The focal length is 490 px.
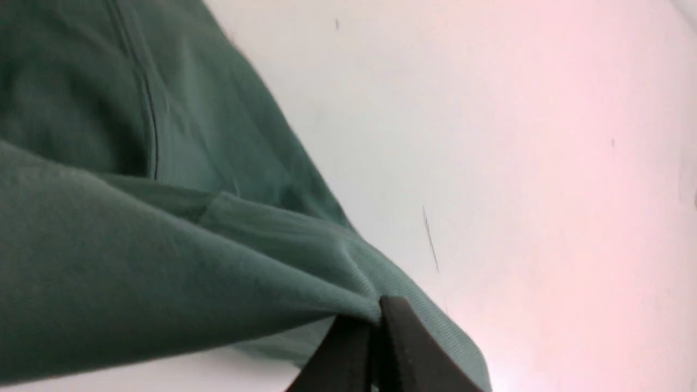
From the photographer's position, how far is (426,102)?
16.64 inches

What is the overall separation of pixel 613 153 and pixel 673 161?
0.493 ft

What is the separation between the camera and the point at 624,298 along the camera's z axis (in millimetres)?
574

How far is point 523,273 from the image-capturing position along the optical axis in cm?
47.2

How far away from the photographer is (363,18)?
1.284ft

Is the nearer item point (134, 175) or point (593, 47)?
point (134, 175)

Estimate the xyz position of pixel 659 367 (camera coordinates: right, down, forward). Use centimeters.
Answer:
(36.6, 19.8, 60.3)

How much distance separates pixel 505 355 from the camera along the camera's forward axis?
450mm

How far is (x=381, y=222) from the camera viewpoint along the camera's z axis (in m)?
0.381

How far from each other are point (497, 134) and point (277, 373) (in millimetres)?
295

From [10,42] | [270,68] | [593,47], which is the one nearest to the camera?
[10,42]

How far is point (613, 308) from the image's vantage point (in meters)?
0.559

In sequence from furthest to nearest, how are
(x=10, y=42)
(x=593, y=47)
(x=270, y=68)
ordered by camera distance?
(x=593, y=47) > (x=270, y=68) > (x=10, y=42)

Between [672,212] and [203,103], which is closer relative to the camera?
[203,103]

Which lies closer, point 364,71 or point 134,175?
point 134,175

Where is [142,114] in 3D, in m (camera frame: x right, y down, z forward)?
(-0.122, -0.051, 0.279)

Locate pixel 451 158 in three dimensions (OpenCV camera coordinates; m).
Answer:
(0.081, -0.041, 0.434)

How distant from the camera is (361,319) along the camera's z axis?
101 mm

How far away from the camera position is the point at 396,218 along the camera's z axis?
39.0cm

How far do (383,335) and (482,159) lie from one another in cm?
37.9

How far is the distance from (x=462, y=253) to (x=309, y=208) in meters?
0.156

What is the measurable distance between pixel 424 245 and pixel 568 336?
21.9 centimetres

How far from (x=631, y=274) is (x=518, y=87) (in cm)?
27.3
